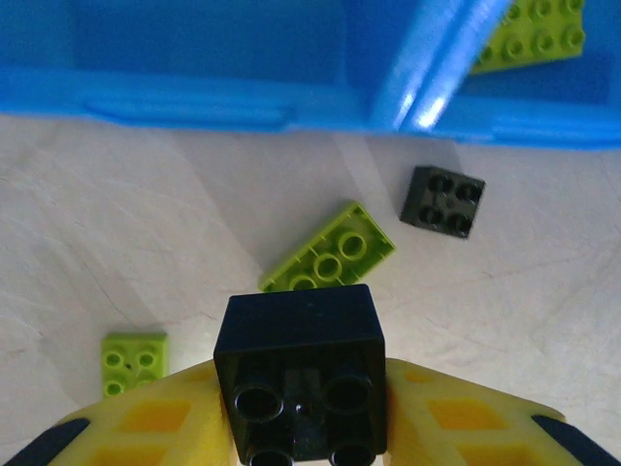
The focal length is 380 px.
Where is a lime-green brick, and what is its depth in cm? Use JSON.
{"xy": [134, 358], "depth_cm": 19.4}
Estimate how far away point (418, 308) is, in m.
0.22
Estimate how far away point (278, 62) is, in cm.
18.4
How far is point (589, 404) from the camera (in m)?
0.25
